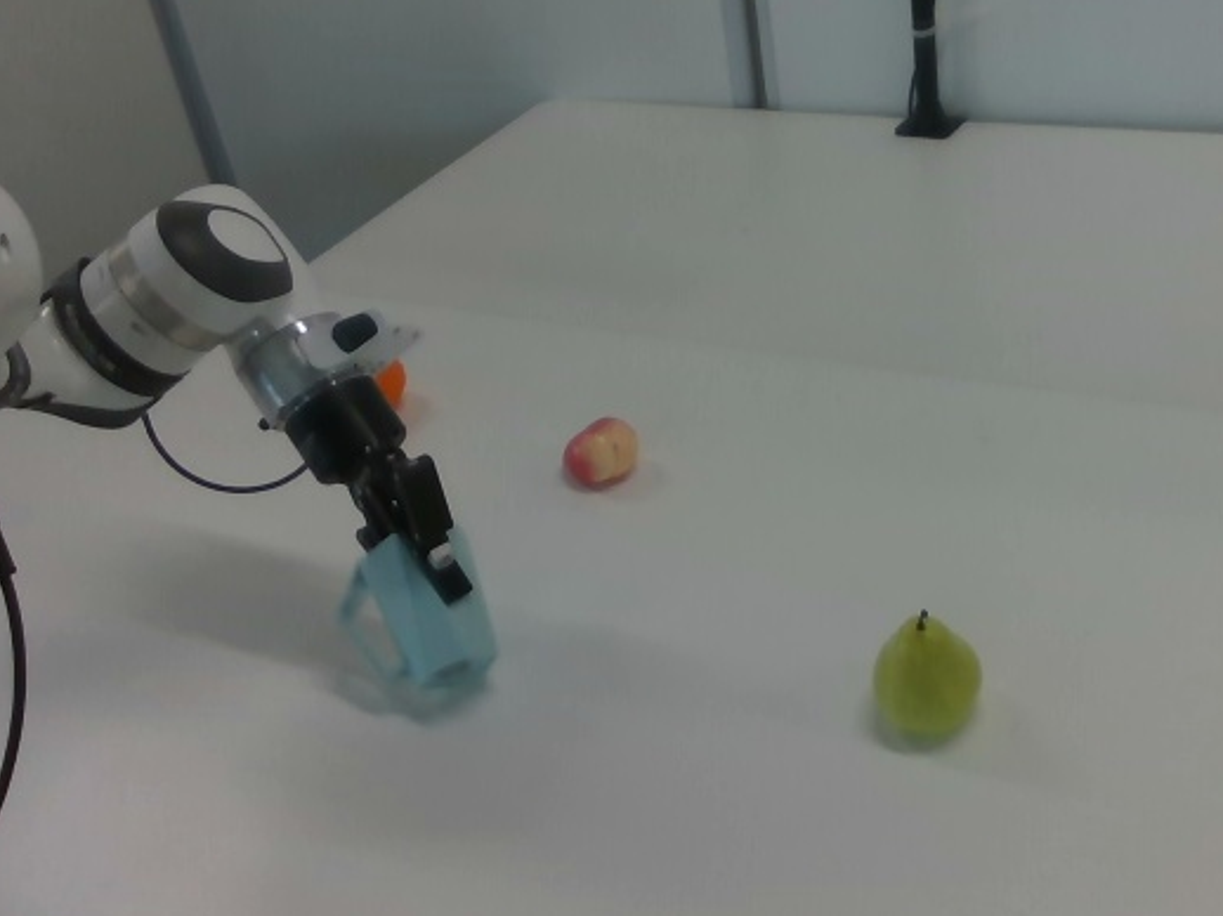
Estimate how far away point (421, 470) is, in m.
1.013
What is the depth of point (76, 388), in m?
0.965
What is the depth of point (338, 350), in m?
1.033
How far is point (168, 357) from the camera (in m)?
0.982
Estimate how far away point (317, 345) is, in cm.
103.3
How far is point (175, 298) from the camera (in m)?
0.956
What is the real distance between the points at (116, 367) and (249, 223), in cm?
13.5
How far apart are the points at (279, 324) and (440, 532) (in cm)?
19.1
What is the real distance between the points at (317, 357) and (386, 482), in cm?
10.3
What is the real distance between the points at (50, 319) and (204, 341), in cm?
10.1
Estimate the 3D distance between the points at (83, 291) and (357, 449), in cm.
21.1
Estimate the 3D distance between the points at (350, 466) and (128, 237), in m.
0.219
